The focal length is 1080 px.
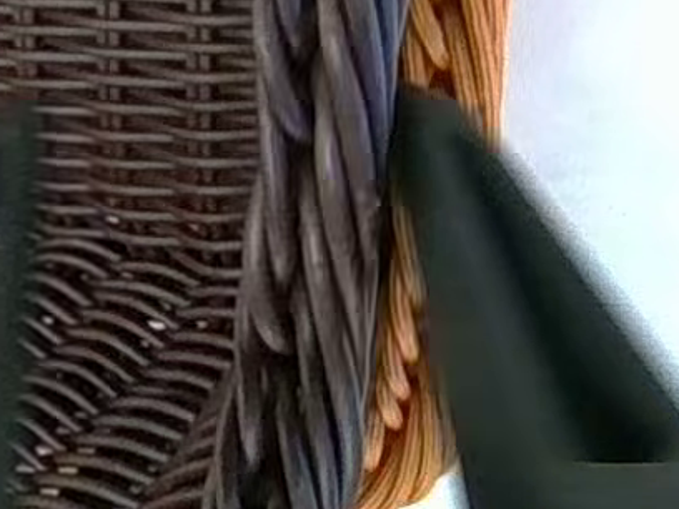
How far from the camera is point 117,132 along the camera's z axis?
0.853 feet

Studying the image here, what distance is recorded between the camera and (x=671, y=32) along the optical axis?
9.41 inches

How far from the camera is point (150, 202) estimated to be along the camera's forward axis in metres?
0.27

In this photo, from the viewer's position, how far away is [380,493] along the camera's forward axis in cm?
19.3

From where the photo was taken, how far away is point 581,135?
0.25 metres

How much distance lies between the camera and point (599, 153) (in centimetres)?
25.2

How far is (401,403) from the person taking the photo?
183 mm

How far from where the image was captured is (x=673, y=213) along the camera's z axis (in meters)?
0.25
